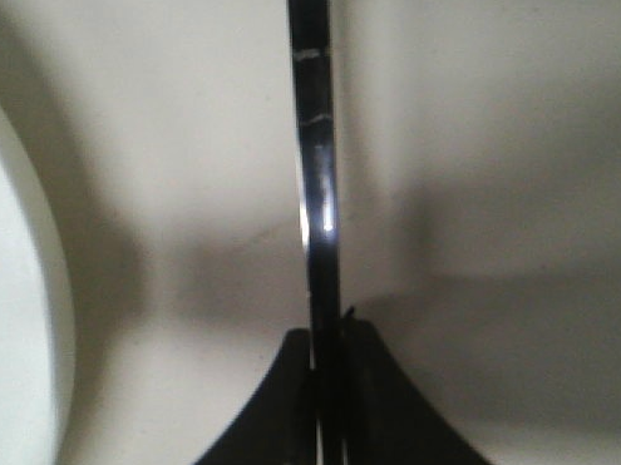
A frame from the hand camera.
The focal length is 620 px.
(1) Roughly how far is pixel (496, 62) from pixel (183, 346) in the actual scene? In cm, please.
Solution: 8.7
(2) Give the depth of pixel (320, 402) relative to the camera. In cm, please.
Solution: 11.6
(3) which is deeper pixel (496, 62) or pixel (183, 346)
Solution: pixel (183, 346)
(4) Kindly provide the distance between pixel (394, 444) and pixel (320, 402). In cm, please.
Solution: 4.1
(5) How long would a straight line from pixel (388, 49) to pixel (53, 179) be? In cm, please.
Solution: 7.5
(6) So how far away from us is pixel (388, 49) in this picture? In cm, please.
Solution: 11.4
